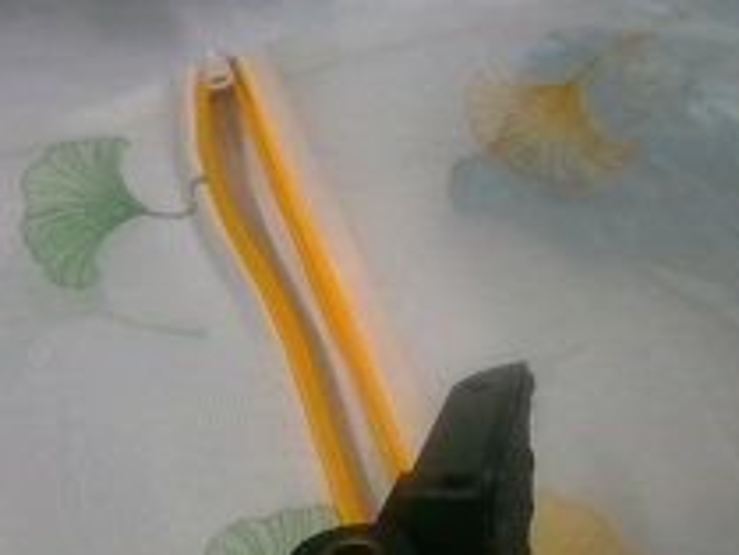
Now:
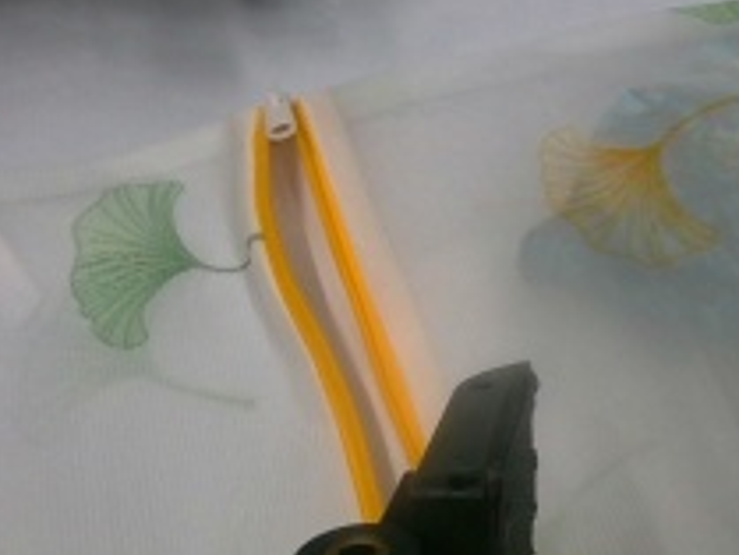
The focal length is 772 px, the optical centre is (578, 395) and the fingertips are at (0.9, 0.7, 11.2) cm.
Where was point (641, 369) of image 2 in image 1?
[567, 280]
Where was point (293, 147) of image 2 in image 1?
[233, 100]
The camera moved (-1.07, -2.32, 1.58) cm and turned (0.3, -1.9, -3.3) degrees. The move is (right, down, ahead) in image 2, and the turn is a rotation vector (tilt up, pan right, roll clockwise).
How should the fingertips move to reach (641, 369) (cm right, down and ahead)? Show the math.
Same point in image 1: (567, 280)
Lens distortion: small
Without the rotation = (567, 280) rotated by (-0.3, 1.9, 3.3) degrees = (599, 284)
Parallax in y = 284 - 369 = -85 px
Pixels from centre = 284 - 395 = -111 px
Depth = (focal length * move down - pixels from centre * move ahead) / parallax = (772 * (-2.32) - (-111) * 1.58) / (-85) = (-1791.04 - (-175.38)) / (-85) = -1615.66 / (-85) = 19.0 cm
Right of the camera = (x - centre x) * depth / focal length = (641 - 578) * 19.0 / 772 = 1.6 cm
Down from the camera = (y - centre y) * depth / focal length = (369 - 395) * 19.0 / 772 = -0.6 cm
From the fingertips = (right, down, depth) - fingertips = (1.6, -0.6, 19.0) - (0.9, 0.7, 11.2) = (0.7, -1.3, 7.8) cm
Would closing now pinch that exact spot? no
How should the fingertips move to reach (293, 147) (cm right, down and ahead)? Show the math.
Same point in image 1: (233, 100)
Lens distortion: small
Without the rotation = (233, 100) rotated by (-0.3, 1.9, 3.3) degrees = (281, 90)
Parallax in y = 90 - 147 = -57 px
Pixels from centre = 90 - 395 = -305 px
Depth = (focal length * move down - pixels from centre * move ahead) / parallax = (772 * (-2.32) - (-305) * 1.58) / (-57) = (-1791.04 - (-481.9)) / (-57) = -1309.14 / (-57) = 23.0 cm
Right of the camera = (x - centre x) * depth / focal length = (293 - 578) * 23.0 / 772 = -8.5 cm
Down from the camera = (y - centre y) * depth / focal length = (147 - 395) * 23.0 / 772 = -7.4 cm
From the fingertips = (right, down, depth) - fingertips = (-8.5, -7.4, 23.0) - (0.9, 0.7, 11.2) = (-9.4, -8.1, 11.8) cm
Would closing now pinch that exact spot? no
